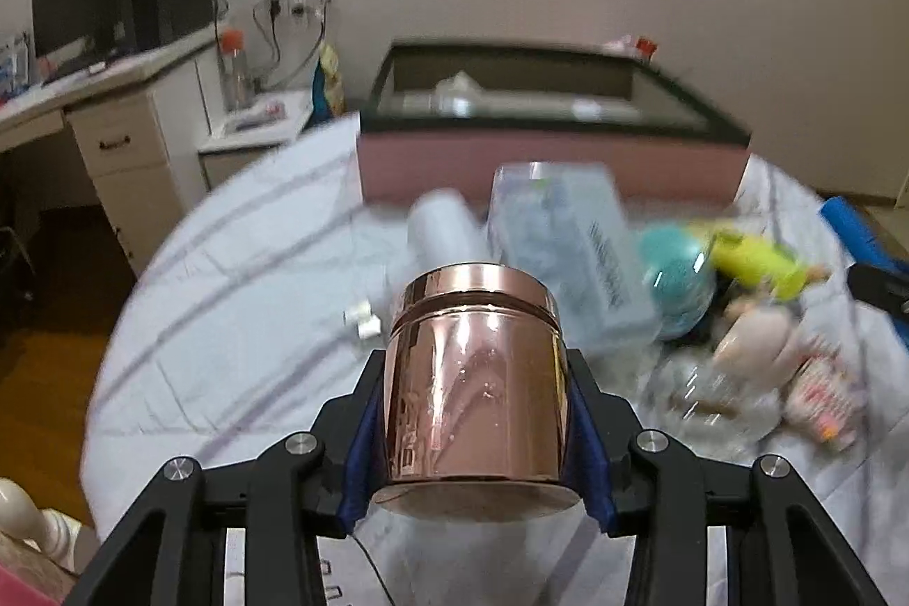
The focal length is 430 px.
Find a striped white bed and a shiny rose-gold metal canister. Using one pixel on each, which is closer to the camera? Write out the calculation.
Striped white bed: pixel (225, 280), depth ~ 20.2 cm
Shiny rose-gold metal canister: pixel (475, 384), depth ~ 8.1 cm
Depths: 8.1 < 20.2
Closer to the camera: shiny rose-gold metal canister
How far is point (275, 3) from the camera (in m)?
1.07
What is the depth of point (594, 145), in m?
0.26
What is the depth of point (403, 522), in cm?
11.8
